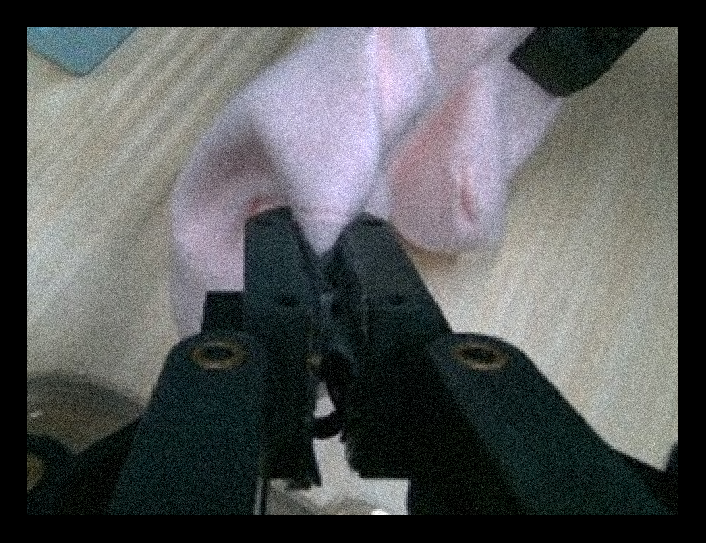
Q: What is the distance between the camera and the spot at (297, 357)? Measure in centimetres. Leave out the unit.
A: 8.0
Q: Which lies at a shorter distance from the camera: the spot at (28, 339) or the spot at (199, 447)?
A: spot at (199, 447)
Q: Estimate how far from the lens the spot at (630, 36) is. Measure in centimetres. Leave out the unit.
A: 18.2
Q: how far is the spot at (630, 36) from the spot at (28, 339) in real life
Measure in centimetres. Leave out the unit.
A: 18.5
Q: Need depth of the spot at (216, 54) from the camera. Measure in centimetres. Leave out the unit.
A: 21.7
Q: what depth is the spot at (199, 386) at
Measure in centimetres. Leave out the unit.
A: 6.6
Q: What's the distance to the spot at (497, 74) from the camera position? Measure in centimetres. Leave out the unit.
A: 17.2
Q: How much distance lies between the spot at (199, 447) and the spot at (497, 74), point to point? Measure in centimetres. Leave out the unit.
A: 14.3
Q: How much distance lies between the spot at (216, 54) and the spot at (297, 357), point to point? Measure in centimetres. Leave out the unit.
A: 16.8
